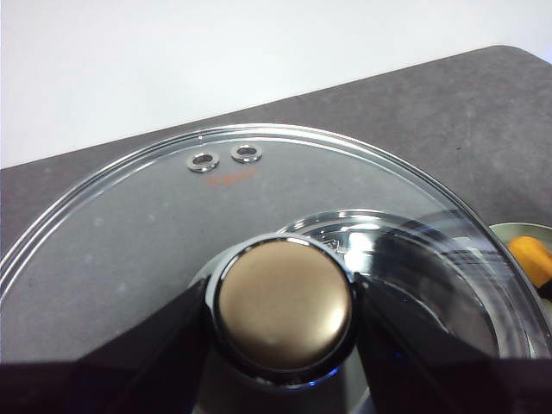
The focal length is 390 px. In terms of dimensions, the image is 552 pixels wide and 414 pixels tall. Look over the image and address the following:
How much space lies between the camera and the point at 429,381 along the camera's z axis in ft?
0.252

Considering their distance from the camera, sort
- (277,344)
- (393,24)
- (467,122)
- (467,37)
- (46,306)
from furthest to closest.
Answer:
1. (467,37)
2. (393,24)
3. (467,122)
4. (46,306)
5. (277,344)

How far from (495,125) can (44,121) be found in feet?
2.610

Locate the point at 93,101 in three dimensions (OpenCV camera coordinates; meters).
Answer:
(-0.322, -0.182, 0.672)

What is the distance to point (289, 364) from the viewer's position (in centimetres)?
10.0

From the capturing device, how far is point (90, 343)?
0.145 m

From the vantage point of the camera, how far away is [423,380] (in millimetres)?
79

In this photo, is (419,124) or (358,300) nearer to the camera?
(358,300)

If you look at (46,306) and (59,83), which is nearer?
(46,306)

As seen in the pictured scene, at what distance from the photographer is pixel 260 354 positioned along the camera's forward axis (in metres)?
0.100

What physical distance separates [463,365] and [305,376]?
1.72 inches

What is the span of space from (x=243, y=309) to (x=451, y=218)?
0.359 ft

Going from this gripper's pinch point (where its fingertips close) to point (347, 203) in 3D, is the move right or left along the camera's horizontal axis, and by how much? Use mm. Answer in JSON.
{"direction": "right", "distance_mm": 29}

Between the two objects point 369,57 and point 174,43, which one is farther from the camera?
point 369,57

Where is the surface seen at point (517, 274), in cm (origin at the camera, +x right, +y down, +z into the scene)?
(9.4, 2.7, 15.8)

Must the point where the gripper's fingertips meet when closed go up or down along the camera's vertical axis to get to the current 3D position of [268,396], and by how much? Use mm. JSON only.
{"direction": "down", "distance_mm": 28}

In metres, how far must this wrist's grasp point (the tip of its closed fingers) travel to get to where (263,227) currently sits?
0.042

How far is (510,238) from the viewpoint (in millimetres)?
521

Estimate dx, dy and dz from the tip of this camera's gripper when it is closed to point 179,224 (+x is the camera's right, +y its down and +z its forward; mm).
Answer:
(-44, -19, 36)

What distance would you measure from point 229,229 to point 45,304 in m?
0.077

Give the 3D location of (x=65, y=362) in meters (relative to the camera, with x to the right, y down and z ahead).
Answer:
(-0.032, 0.023, 0.058)

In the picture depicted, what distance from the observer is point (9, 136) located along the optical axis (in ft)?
2.167

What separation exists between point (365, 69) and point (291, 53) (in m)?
0.186

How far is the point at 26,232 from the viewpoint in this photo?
16.4cm

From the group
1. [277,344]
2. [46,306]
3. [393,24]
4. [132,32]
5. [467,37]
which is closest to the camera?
[277,344]

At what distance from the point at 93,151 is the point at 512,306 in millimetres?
744

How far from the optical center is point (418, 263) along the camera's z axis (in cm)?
16.1
